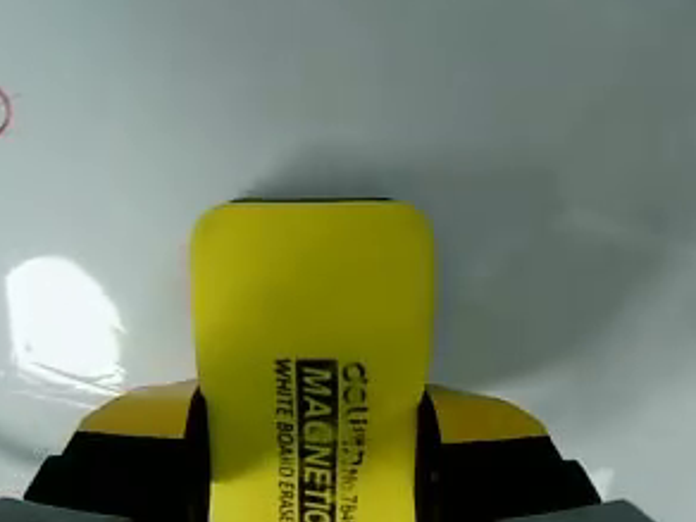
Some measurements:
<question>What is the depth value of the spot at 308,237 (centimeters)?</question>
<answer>9.4cm</answer>
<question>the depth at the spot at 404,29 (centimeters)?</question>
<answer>11.8cm</answer>
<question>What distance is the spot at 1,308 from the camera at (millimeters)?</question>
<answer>124mm</answer>
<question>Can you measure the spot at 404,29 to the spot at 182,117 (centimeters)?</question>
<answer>6.1cm</answer>
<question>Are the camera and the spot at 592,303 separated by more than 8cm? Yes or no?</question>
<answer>Yes</answer>
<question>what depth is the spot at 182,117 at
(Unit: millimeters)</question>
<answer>118mm</answer>
